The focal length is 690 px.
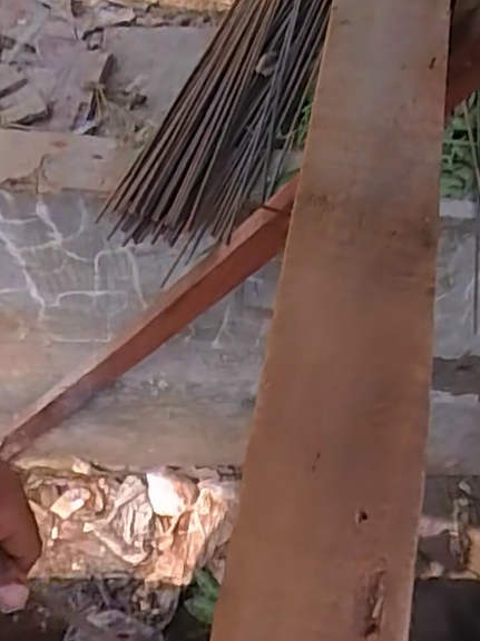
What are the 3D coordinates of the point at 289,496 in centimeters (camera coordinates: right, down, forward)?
(3.1, 10.9, 43.6)

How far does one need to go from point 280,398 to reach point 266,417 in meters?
0.016

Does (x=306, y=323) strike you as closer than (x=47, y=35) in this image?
Yes

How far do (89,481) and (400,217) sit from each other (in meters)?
1.475

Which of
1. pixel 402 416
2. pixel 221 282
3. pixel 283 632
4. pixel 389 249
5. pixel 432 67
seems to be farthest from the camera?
pixel 221 282

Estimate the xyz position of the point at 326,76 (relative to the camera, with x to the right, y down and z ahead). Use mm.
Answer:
(79, -223, 610)

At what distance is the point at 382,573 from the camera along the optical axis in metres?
0.414

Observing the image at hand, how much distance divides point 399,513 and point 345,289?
168 mm

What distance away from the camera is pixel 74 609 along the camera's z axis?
66.89 inches

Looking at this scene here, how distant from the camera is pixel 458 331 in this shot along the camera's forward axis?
1.376 meters

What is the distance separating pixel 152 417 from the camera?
1570 millimetres

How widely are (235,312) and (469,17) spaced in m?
0.796

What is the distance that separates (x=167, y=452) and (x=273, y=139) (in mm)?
890

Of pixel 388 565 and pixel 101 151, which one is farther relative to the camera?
pixel 101 151

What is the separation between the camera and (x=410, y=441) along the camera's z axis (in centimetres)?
44.8

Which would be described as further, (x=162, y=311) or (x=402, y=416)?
(x=162, y=311)

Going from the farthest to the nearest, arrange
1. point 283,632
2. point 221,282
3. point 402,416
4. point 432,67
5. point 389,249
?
point 221,282 → point 432,67 → point 389,249 → point 402,416 → point 283,632

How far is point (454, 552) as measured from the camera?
1748mm

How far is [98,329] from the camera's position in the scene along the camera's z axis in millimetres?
1448

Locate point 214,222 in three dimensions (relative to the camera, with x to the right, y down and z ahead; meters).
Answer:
(-0.039, -0.155, 1.072)

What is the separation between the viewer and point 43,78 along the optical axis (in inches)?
49.26

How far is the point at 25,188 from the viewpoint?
108.5cm

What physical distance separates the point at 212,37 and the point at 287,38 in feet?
0.518
